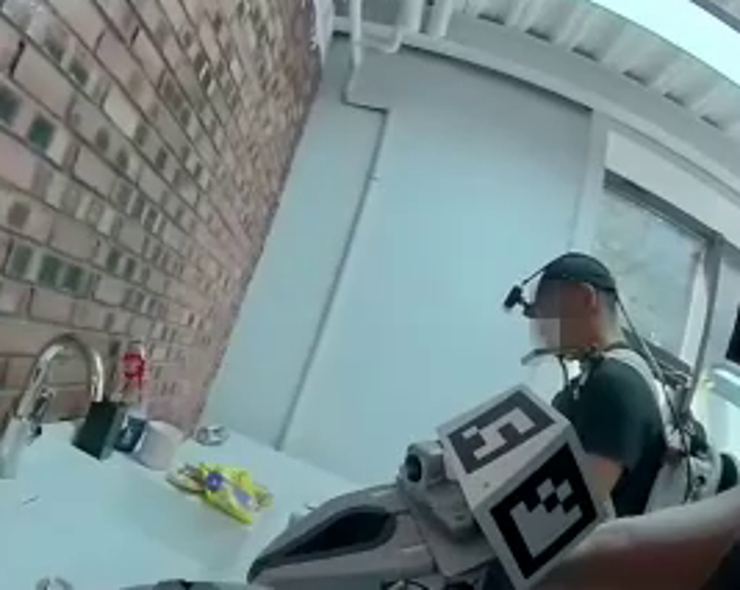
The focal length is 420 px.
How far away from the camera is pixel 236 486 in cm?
83.8

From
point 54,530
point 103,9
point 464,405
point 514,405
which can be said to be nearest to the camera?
point 514,405

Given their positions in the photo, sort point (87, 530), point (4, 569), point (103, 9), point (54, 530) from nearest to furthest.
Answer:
point (4, 569) < point (54, 530) < point (87, 530) < point (103, 9)

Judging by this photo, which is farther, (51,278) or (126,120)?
(126,120)

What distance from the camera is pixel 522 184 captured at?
2.12m

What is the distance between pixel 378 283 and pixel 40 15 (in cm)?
165.9

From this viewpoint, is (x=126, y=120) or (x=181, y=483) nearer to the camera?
(x=126, y=120)

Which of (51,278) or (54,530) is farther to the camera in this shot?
(51,278)

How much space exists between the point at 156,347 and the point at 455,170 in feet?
5.26

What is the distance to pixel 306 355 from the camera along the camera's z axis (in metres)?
1.89

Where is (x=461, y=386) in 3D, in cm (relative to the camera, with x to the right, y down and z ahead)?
(41.3, 38.9, 193.0)

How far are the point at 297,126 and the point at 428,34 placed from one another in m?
0.77

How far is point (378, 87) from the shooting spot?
7.007 feet

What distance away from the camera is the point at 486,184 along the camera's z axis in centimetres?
210.1

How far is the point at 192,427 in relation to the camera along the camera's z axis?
170.5 cm

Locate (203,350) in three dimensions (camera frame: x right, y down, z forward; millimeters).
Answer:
(-626, 204, 1521)

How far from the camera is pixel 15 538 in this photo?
336mm

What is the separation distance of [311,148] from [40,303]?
5.602ft

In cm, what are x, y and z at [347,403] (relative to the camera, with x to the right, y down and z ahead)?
(-8.2, 47.3, 186.2)

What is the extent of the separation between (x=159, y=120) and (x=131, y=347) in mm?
542

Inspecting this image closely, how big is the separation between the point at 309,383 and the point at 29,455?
1.39 meters

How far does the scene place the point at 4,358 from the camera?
1.524 ft

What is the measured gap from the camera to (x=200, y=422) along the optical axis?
1787mm
